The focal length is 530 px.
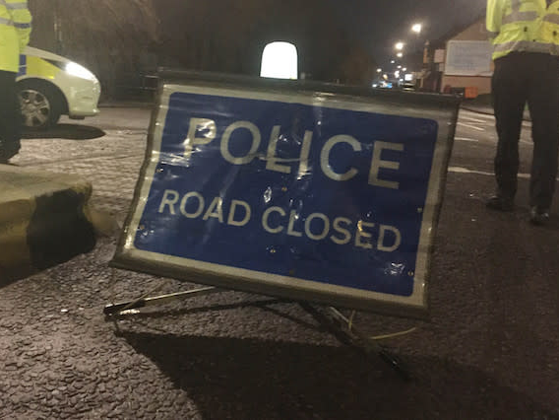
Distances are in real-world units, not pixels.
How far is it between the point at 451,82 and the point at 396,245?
2274 inches

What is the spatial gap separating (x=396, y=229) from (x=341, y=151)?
0.37 m

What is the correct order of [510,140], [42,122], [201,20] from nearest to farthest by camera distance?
[510,140]
[42,122]
[201,20]

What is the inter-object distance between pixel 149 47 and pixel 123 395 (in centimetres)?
2676

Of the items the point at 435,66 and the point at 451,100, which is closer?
the point at 451,100

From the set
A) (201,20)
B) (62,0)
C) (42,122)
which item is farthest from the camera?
(201,20)

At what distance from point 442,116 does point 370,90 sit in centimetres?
29

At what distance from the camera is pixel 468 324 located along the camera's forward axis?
2.40 metres

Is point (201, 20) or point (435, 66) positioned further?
point (435, 66)

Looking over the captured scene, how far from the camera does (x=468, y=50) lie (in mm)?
53521

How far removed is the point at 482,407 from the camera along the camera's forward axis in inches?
69.8

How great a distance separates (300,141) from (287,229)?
351 millimetres

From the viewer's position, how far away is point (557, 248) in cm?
360

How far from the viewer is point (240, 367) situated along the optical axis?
1.92 m

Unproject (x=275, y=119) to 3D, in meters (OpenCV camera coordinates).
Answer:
(-0.02, -0.36, 2.11)

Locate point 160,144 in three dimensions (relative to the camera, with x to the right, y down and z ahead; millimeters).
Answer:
(-502, -277, 2212)

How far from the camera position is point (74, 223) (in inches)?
121

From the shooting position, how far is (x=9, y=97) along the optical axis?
4980 millimetres

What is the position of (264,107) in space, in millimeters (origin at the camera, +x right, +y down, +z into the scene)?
(-62, -411, 2120)

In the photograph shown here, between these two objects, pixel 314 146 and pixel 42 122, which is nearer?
pixel 314 146

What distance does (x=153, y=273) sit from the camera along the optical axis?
83.0 inches

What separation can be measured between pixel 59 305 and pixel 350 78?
77.6 meters

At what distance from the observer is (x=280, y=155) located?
211 cm
